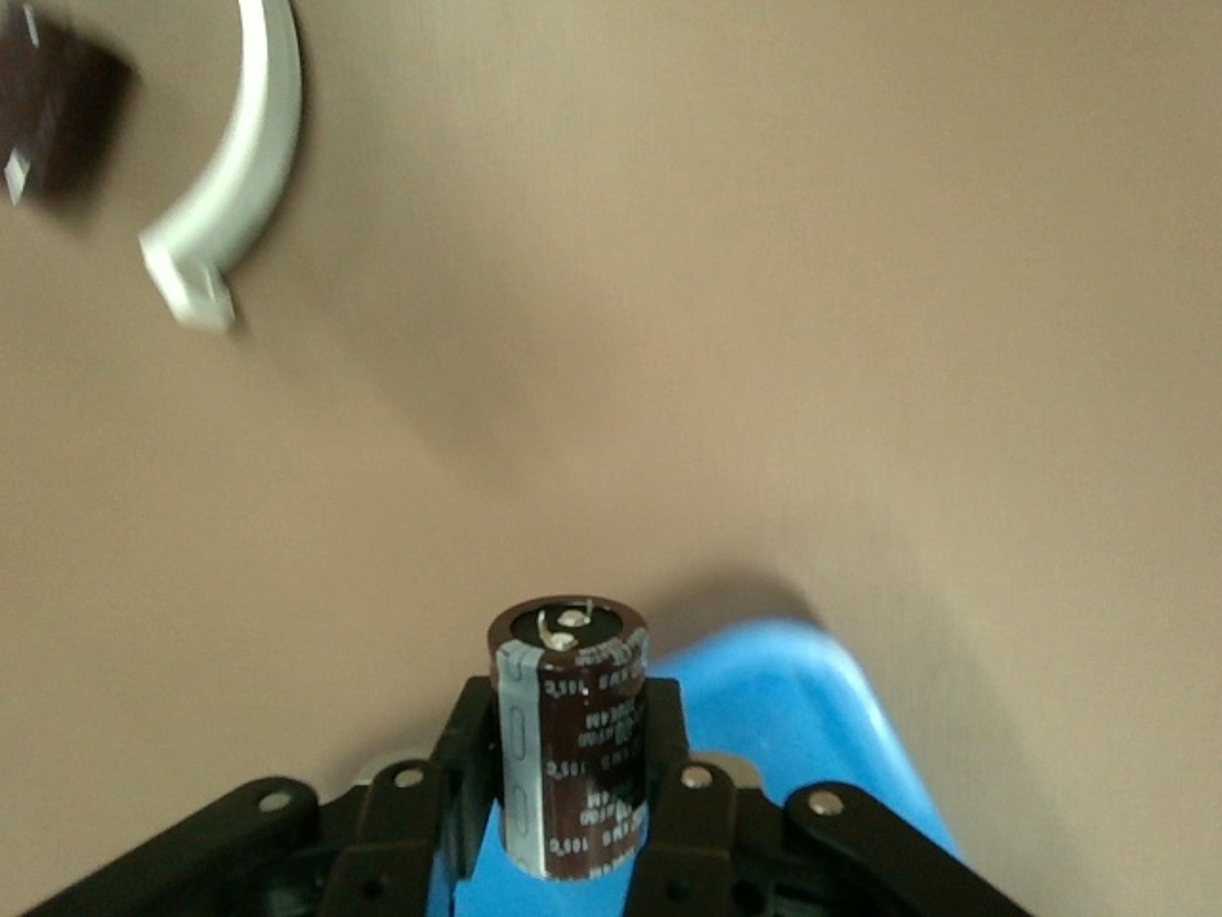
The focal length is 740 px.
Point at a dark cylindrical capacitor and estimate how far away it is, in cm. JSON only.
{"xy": [566, 650], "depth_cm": 12.7}
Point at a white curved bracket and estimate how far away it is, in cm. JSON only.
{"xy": [201, 237], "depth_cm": 25.0}
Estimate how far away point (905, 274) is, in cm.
26.1
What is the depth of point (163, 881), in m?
0.092
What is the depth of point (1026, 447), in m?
0.271
